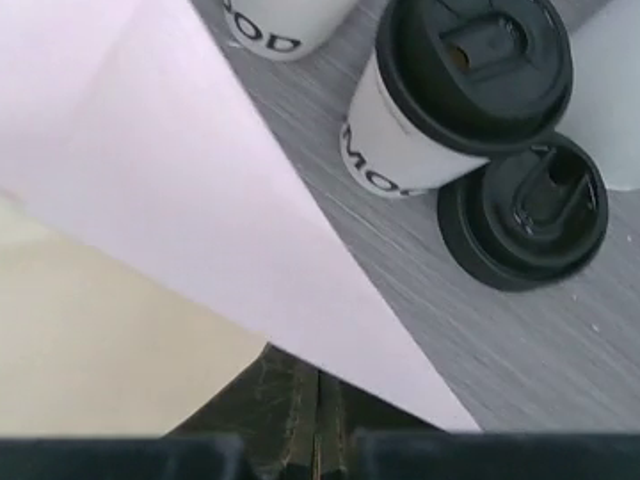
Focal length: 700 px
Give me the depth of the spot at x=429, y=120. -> approx. 0.282 meters
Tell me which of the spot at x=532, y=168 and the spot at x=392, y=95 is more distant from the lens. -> the spot at x=532, y=168
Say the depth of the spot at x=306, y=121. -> approx. 0.385 meters
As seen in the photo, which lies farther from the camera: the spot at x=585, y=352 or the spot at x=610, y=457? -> the spot at x=585, y=352
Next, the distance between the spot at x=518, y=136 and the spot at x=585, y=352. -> approx. 0.170 meters
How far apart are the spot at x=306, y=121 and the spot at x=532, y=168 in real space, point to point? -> approx. 0.124 meters
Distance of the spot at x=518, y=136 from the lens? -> approx. 0.286 meters
